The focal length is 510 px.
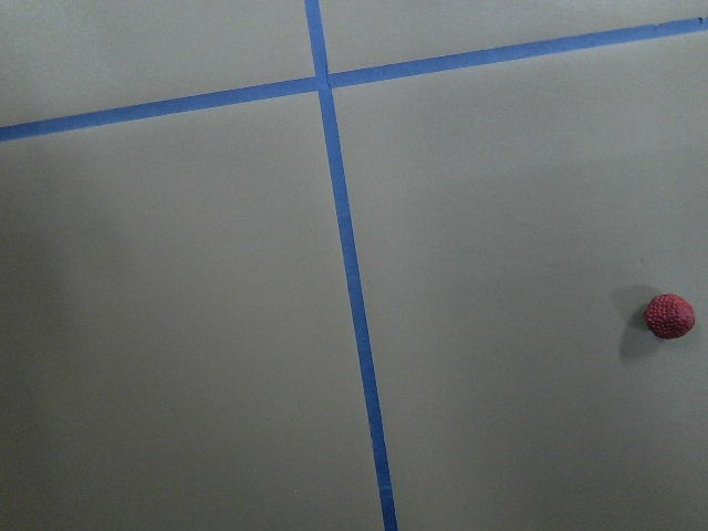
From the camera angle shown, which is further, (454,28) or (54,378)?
(54,378)

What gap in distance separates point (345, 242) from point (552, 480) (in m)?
0.235

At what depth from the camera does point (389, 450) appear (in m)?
0.383

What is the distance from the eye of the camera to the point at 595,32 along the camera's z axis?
35.6 cm

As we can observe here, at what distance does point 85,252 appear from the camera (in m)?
0.372

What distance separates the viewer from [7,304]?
37.5cm

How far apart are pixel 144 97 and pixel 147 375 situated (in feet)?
0.656

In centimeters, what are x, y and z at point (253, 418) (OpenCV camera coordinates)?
(-7.5, 11.1, 38.1)

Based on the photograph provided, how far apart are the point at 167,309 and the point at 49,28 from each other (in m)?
0.214

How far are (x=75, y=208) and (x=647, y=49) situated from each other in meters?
0.419

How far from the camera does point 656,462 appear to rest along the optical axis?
1.252ft

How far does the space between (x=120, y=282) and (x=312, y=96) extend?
0.193 m

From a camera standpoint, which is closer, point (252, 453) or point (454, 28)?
point (454, 28)

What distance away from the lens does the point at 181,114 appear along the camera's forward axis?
363 millimetres

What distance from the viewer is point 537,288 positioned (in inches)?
14.64

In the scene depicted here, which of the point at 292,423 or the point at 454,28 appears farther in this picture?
the point at 292,423

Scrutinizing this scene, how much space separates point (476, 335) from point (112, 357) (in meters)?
0.267

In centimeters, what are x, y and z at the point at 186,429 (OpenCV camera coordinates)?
(-12.5, 12.0, 38.2)

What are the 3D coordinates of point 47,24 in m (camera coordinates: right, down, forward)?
(-0.216, -0.171, 0.359)

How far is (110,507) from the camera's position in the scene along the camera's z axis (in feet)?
1.272

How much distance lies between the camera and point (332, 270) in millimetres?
372
